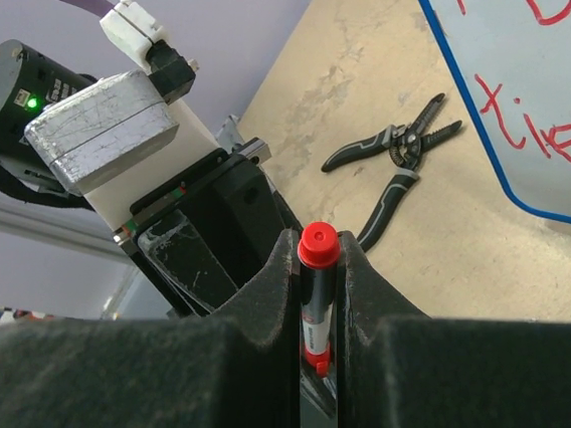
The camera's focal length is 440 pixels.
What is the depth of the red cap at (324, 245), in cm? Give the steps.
Physical span ≈ 1.0 cm
Edge pixels: (299, 245), (339, 245)
Span in the image = 339 - 299 = 40 px
Distance = focal length · physical span / span in the image = 440 · 1.0 / 40 = 11.0 cm
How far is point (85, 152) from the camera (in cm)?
13.5
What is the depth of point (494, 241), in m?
0.315
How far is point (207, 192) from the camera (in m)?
0.191
